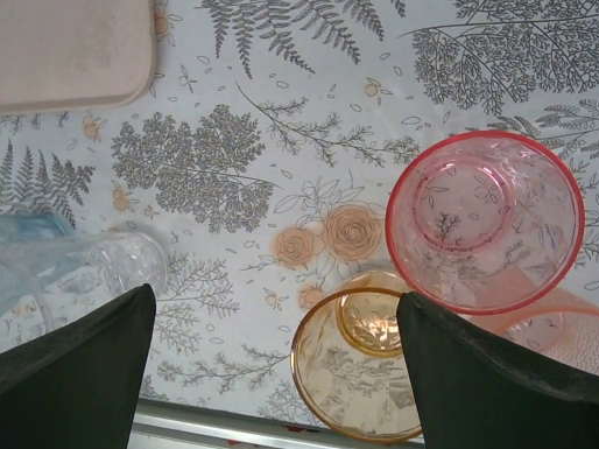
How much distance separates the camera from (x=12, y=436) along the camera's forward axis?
69 millimetres

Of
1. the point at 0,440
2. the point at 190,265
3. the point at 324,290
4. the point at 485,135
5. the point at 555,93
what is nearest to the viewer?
the point at 0,440

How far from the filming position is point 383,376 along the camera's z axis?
1.038 ft

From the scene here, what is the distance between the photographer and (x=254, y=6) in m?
0.305

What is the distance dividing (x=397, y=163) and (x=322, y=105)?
6.3 centimetres

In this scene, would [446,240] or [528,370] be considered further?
[446,240]

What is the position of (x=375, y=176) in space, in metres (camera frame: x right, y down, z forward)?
(0.050, -0.031, 0.304)

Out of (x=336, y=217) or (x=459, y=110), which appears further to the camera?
(x=336, y=217)

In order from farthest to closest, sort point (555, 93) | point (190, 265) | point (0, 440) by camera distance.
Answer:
point (190, 265) > point (555, 93) > point (0, 440)

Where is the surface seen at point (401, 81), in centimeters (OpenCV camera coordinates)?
(6.4, -8.9, 29.2)

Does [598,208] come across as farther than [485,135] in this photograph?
Yes

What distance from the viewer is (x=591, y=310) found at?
0.198 m

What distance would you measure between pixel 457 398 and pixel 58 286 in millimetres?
227

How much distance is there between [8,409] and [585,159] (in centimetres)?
30.5

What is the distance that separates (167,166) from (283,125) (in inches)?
3.67

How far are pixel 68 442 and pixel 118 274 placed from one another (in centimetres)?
25.2

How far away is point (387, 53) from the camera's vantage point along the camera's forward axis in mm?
291

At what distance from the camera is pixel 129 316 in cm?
12.3

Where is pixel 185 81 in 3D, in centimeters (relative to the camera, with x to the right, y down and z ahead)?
(-8.0, -10.1, 32.4)

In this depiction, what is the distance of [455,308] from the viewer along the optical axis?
0.718ft

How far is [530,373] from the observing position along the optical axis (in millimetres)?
80

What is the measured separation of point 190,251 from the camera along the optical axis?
34.2 centimetres
